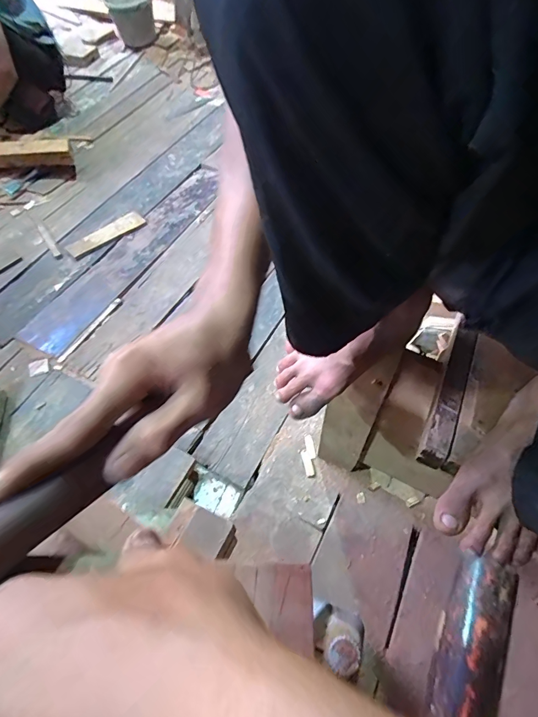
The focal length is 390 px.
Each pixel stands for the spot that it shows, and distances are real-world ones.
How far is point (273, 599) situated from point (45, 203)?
1.774 meters

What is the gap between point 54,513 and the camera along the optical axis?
19.7 cm

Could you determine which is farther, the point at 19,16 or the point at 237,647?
the point at 19,16

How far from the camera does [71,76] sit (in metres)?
1.947

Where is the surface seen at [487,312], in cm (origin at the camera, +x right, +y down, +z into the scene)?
(19.9, -4.2, 35.9)

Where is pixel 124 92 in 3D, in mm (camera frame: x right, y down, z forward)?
(-747, -1375, 2033)

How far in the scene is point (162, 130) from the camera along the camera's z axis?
182.4 centimetres

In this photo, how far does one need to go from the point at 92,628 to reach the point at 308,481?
876 mm

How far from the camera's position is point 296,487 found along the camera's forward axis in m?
0.928

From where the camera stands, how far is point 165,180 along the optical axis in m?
1.616

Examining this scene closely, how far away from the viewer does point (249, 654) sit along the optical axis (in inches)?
3.32

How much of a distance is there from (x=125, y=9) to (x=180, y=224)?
1.511m

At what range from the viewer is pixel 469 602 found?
0.425 ft

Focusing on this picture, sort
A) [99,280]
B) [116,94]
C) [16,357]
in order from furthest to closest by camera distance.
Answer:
[116,94]
[99,280]
[16,357]

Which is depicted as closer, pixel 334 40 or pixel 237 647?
pixel 237 647

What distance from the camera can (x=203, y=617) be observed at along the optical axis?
0.312 feet

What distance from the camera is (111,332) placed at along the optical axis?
3.868ft

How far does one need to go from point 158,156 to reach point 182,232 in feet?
1.734

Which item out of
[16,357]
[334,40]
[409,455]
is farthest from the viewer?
[16,357]

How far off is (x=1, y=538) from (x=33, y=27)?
223.2 cm

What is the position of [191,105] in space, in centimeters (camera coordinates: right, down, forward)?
(-38.6, -126.3, 196.5)

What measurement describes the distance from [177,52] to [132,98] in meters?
0.434

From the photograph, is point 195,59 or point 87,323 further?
point 195,59
